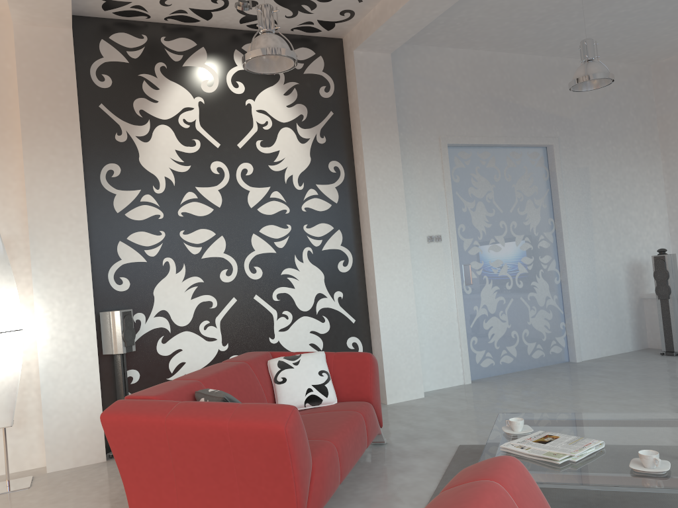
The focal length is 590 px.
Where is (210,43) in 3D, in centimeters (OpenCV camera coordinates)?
(-113, -184, 515)

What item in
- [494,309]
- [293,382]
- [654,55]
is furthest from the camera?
[654,55]

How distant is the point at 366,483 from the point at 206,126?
3235 mm

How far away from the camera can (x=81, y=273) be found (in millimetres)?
4417

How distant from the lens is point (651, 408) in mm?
4443

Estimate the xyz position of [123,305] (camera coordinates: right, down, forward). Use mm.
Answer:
(-1728, 417, 4707)

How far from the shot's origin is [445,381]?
5881 millimetres

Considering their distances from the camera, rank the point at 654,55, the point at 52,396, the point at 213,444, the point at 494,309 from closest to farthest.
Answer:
the point at 213,444
the point at 52,396
the point at 494,309
the point at 654,55

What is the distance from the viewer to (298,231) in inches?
211

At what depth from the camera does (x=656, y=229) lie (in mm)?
7266

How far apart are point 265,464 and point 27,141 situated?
10.5ft

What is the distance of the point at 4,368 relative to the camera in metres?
3.96

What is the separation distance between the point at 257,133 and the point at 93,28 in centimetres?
156

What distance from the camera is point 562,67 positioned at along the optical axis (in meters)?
6.82

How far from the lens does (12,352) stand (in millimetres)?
4006

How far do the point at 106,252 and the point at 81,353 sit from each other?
82 centimetres

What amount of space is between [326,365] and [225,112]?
250cm

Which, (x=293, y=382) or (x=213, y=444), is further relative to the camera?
(x=293, y=382)

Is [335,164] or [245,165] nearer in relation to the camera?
[245,165]

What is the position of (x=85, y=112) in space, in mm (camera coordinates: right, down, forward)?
(-2029, -1129, 4691)

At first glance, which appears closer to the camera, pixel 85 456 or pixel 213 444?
pixel 213 444

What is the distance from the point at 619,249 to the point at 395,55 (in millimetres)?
3549

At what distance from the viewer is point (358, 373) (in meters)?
3.94
